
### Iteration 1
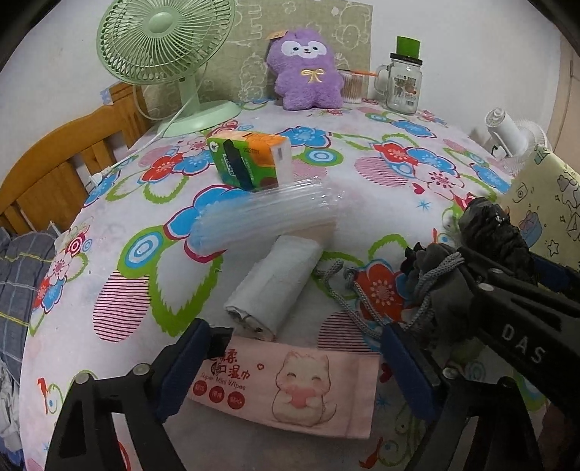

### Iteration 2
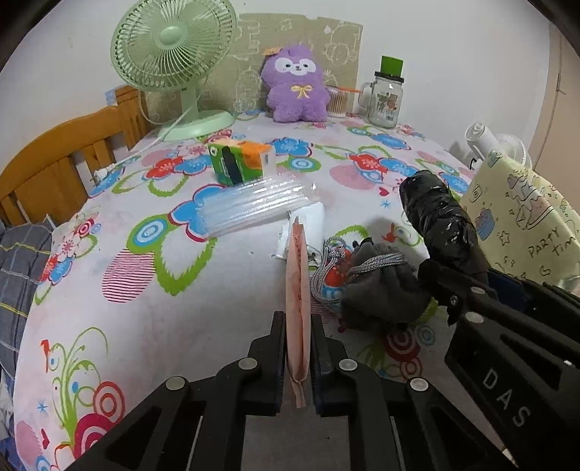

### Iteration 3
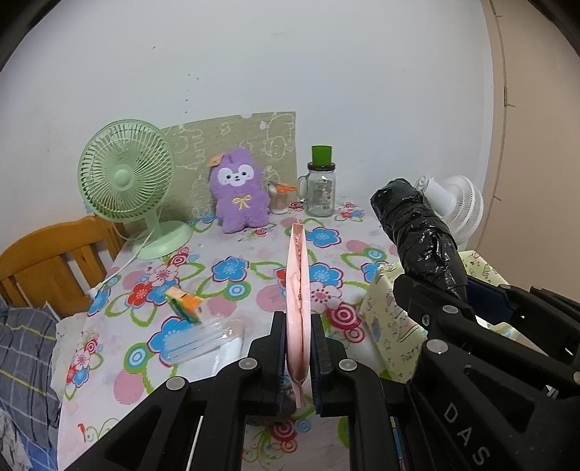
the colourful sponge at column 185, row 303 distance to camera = 28.8 cm.

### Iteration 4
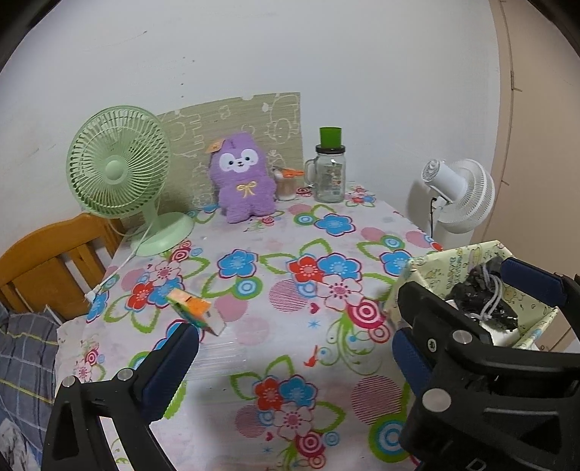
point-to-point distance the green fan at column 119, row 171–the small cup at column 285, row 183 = 39.1 cm.
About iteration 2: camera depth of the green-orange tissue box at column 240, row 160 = 21.6 cm.
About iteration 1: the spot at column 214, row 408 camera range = 8.7 cm.
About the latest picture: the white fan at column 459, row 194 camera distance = 64.4 cm.
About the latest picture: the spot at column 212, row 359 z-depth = 24.9 cm.
